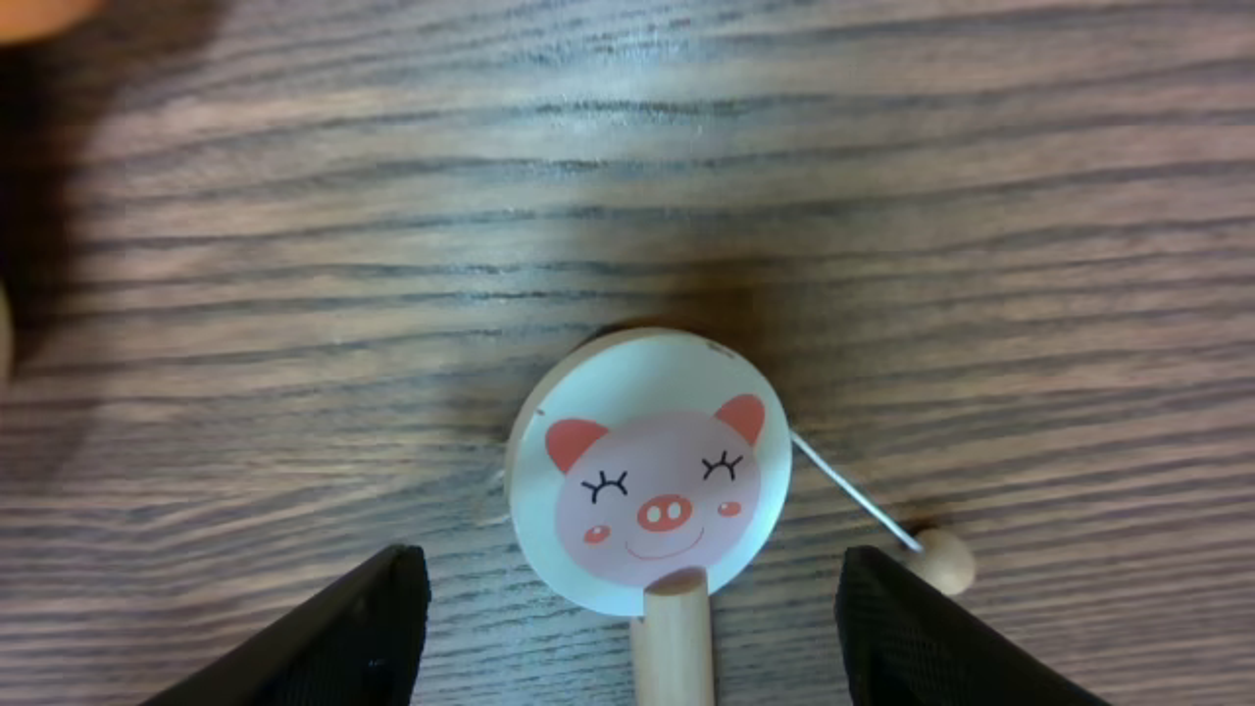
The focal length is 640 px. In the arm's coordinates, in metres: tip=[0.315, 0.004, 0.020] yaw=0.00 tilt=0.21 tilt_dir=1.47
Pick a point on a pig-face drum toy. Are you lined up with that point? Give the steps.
Pig-face drum toy: at (702, 483)
Going straight down, the gripper lands at: (619, 544)
Error right in the picture ≈ 0.013 m
Error up in the picture ≈ 0.011 m
Picture right, in the arm's axes = (cos(yaw), sin(yaw)) = (cos(0.00), sin(0.00)) = (1.000, 0.000)
Picture up, in the arm's axes = (-sin(yaw), cos(yaw)) = (0.000, 1.000)
Move = error right × picture right + error up × picture up = 0.013 × (1.000, 0.000) + 0.011 × (0.000, 1.000) = (0.013, 0.011) m
New position = tip + move = (0.315, 0.004) + (0.013, 0.011) = (0.328, 0.015) m
Length of the move = √(0.013² + 0.011²) = 0.017 m
Lined up (within 0.02 m)? 0.017 < 0.02, so yes
